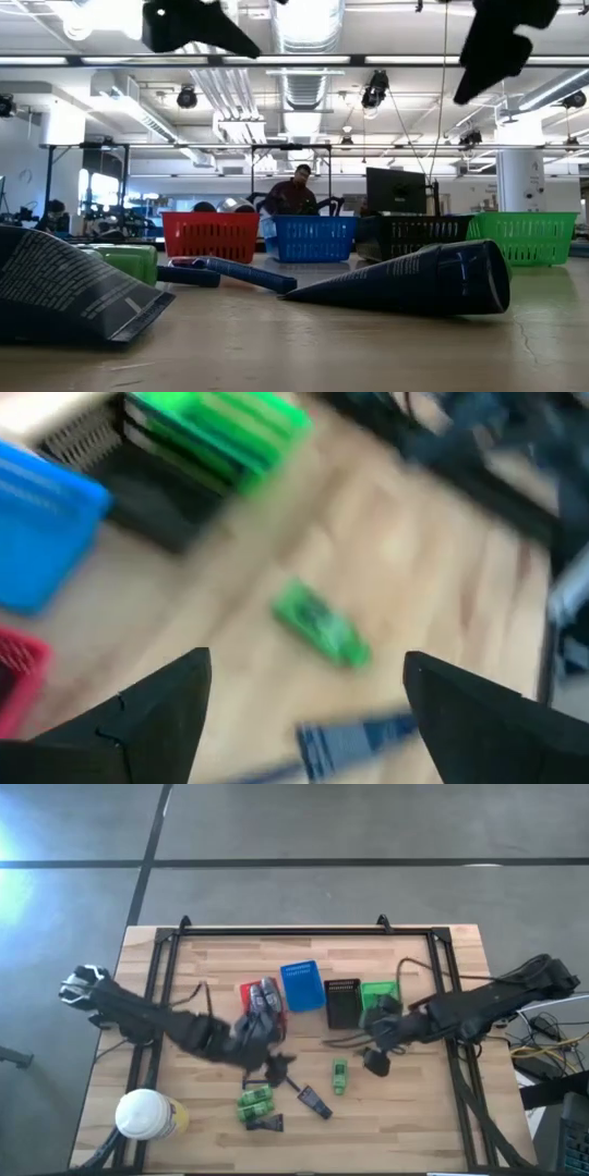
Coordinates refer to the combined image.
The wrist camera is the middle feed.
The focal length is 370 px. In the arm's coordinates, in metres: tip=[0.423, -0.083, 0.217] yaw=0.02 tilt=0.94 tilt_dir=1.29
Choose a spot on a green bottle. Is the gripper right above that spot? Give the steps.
Green bottle: at (319, 624)
Going straight down, the gripper lands at: (188, 757)
Offset right in the image ~ 0.095 m
Offset up in the image ~ 0.110 m
Image right, in the arm's axes = (cos(yaw), sin(yaw)) = (cos(0.02), sin(0.02)) = (1.000, 0.020)
Image up, in the arm's axes = (-sin(yaw), cos(yaw)) = (-0.020, 1.000)
Move = offset right * image right + offset up * image up = 0.095 * (1.000, 0.020) + 0.110 * (-0.020, 1.000) = (0.093, 0.112) m
New position = tip + move = (0.423, -0.083) + (0.093, 0.112) = (0.516, 0.029) m
Distance to move = sqrt(0.093**2 + 0.112**2) = 0.146 m
Lined up (within 0.02 m)? 0.146 >= 0.02, so no
